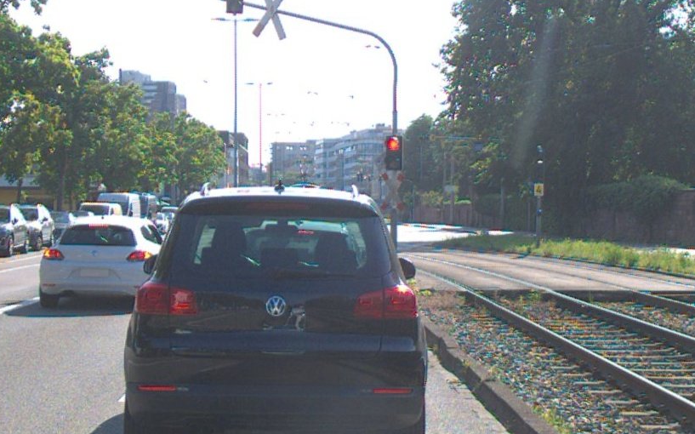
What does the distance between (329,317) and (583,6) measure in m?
66.2

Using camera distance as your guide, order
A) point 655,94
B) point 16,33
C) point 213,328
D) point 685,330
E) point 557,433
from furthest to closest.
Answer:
1. point 655,94
2. point 16,33
3. point 685,330
4. point 557,433
5. point 213,328

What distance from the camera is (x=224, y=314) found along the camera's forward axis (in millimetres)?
7619

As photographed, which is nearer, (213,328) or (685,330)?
(213,328)

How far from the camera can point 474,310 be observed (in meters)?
22.8

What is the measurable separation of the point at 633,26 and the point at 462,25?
478 inches

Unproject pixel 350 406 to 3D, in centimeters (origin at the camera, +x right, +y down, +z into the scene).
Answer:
(2, 99, 755)

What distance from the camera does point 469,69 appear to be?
76.1 meters

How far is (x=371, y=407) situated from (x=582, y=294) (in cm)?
1819

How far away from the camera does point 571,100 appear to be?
6923 cm

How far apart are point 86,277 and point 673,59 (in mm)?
53641

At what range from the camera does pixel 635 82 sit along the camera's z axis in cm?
6791

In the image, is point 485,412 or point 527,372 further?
point 527,372

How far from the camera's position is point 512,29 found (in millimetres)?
72405

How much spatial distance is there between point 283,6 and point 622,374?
62.3 feet

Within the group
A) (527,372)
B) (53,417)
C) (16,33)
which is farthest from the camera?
(16,33)

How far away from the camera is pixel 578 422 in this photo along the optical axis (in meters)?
10.2

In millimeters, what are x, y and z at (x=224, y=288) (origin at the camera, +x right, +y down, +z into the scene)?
(-687, 381, 7661)

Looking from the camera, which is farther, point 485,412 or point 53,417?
point 485,412

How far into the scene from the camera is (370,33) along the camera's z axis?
31.0 meters

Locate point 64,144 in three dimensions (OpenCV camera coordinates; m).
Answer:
(-14.57, -3.55, 70.53)

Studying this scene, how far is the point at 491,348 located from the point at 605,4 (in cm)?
5751

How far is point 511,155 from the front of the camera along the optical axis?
7706 cm
